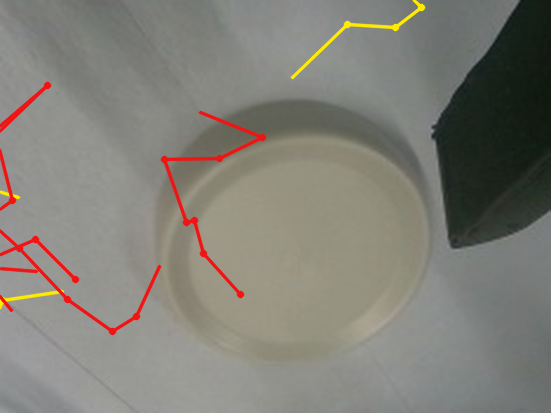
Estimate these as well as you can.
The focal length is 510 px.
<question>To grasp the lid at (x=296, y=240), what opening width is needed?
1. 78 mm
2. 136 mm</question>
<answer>1.</answer>
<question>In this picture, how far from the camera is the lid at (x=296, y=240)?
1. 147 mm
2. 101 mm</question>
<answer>1.</answer>
